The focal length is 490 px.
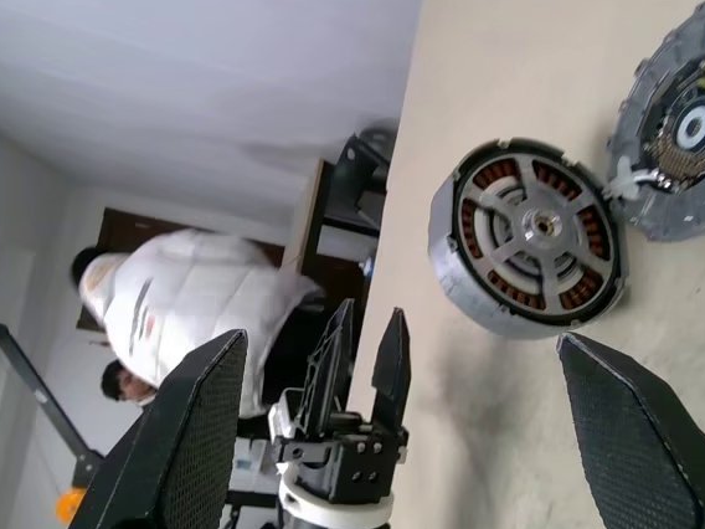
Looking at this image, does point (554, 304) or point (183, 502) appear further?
point (554, 304)

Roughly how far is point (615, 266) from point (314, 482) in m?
0.18

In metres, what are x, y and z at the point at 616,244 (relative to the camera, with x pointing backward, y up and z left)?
(-0.206, 0.009, -0.110)

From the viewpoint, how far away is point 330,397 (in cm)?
26.0

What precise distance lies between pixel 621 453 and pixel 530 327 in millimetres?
116

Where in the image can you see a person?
[194,301]

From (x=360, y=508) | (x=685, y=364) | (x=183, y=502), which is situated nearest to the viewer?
(x=183, y=502)

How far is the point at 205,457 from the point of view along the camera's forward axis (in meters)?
0.07

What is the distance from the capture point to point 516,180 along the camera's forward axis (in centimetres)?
20.6

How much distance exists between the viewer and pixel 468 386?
1.093ft

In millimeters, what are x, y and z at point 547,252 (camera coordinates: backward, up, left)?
(-199, 5, -79)

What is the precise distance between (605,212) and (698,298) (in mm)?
50

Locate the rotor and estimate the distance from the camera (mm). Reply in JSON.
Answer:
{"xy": [533, 232], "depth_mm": 200}

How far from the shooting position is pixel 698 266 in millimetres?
176

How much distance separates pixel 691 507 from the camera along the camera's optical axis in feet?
0.21

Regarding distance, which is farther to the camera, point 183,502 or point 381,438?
point 381,438

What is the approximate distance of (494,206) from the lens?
0.20 meters

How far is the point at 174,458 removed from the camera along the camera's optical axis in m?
0.06

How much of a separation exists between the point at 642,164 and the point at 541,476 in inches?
5.95
